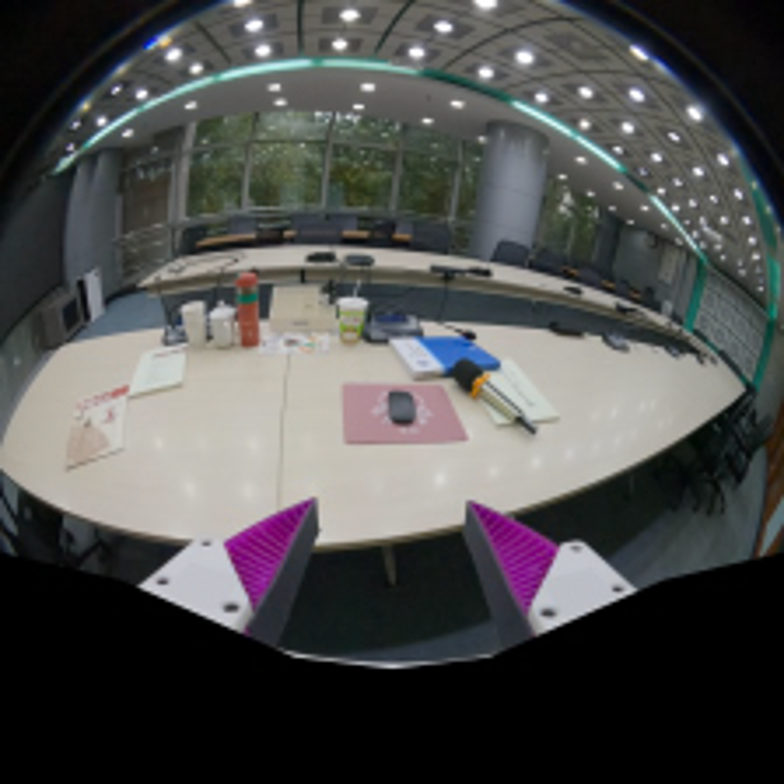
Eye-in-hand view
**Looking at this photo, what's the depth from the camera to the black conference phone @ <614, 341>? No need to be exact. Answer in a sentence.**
In camera coordinates, the black conference phone @ <614, 341> has a depth of 1.35 meters.

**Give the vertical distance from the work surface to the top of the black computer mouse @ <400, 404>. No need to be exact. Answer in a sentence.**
The top of the black computer mouse @ <400, 404> is 0.02 meters above the work surface.

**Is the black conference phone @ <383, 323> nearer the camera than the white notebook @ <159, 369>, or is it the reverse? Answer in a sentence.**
Of the black conference phone @ <383, 323> and the white notebook @ <159, 369>, the one in front from the camera's view is the white notebook.

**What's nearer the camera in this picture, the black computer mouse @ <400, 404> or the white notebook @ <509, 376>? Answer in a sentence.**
Between the black computer mouse @ <400, 404> and the white notebook @ <509, 376>, the one more in the foreground is the black computer mouse.

